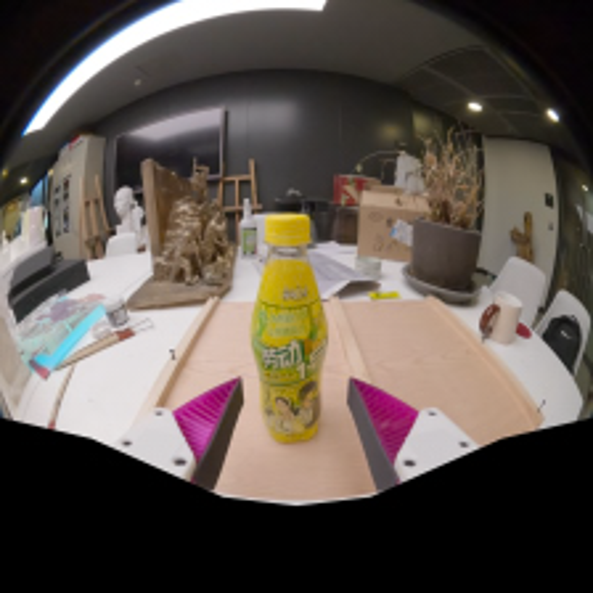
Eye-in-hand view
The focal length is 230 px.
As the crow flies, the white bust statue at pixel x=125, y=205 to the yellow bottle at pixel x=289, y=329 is 274 cm.
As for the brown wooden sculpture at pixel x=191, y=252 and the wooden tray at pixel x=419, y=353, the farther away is the brown wooden sculpture.
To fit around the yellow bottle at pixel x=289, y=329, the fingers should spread 5 cm.
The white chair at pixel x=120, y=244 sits 144 cm from the camera.
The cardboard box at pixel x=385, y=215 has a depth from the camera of 82 cm.
